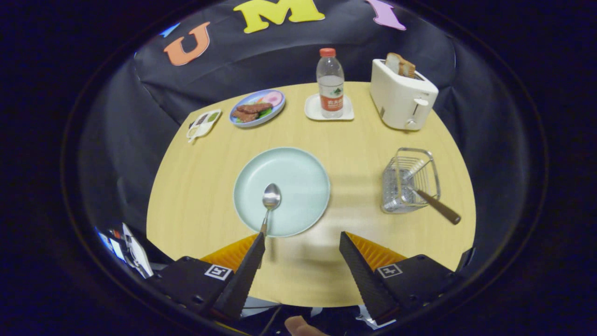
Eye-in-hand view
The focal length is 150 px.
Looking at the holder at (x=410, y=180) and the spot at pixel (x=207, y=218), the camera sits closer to the holder at (x=410, y=180).
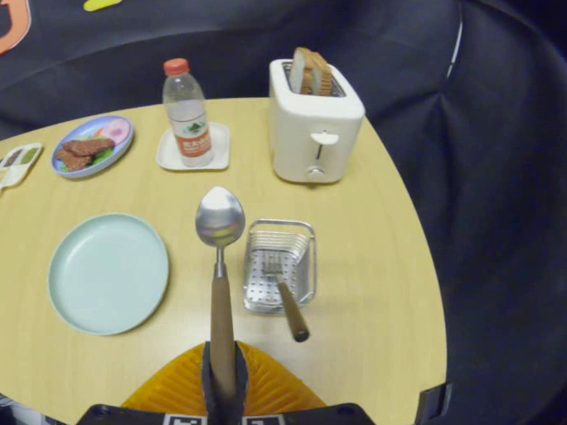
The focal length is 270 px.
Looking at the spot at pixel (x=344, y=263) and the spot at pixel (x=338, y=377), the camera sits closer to the spot at pixel (x=338, y=377).
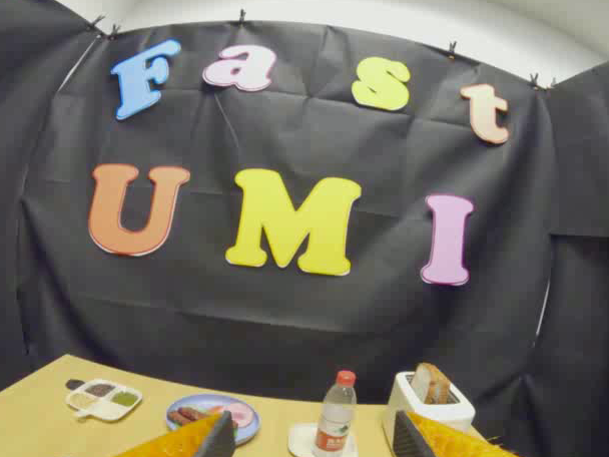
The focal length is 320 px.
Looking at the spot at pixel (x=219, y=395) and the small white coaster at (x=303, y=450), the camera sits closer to the small white coaster at (x=303, y=450).
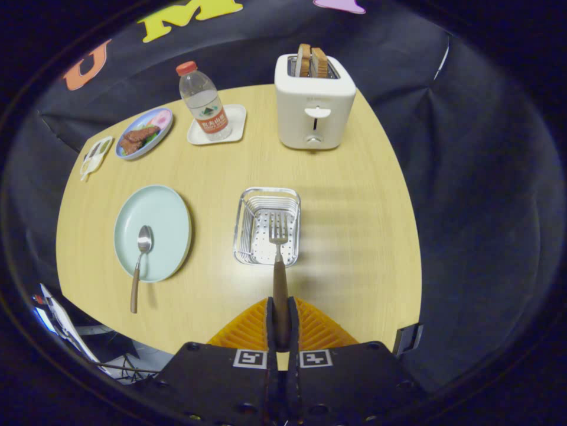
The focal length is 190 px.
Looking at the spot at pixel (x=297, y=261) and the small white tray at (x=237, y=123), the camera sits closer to the spot at pixel (x=297, y=261).
